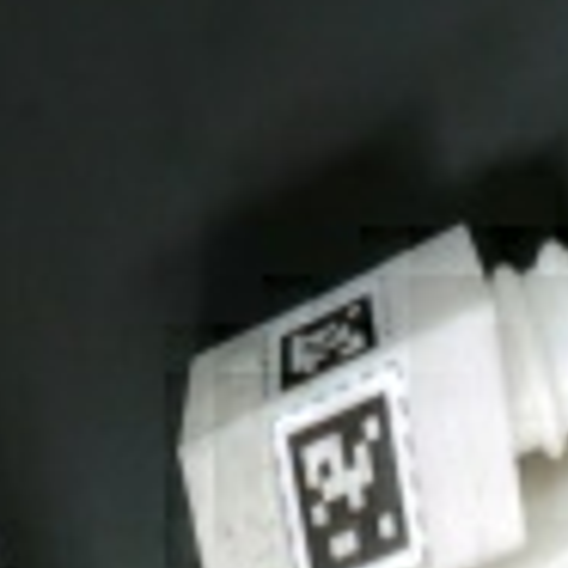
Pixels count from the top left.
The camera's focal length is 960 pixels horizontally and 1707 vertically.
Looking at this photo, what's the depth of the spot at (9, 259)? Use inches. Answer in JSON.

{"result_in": 8.5}

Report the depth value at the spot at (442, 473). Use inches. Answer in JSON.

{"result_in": 7.6}

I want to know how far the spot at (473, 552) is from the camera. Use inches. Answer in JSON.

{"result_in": 7.7}

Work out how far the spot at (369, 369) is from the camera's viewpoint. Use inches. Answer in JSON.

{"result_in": 7.5}

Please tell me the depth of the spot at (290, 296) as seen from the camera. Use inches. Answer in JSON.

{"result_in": 8.6}

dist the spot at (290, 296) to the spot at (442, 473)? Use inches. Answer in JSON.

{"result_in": 1.7}

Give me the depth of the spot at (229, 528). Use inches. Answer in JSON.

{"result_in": 7.7}

